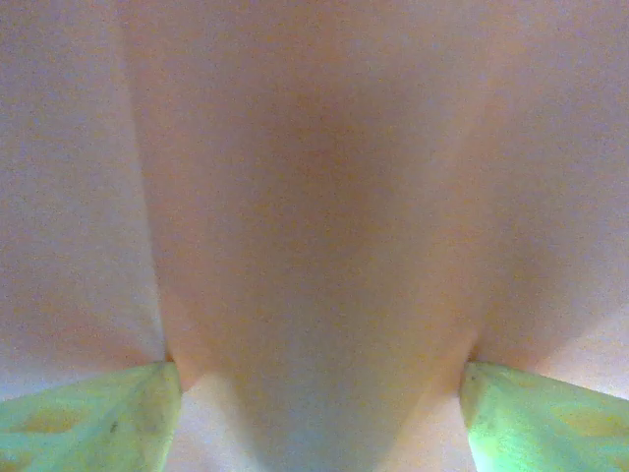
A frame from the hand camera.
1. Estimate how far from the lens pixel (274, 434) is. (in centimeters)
about 10 centimeters
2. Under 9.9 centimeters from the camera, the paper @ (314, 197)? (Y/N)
Y
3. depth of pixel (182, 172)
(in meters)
about 0.07 meters
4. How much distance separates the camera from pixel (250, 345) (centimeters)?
about 9 centimeters
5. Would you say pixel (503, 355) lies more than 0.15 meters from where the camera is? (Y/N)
N
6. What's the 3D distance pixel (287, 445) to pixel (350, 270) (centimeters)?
about 6 centimeters
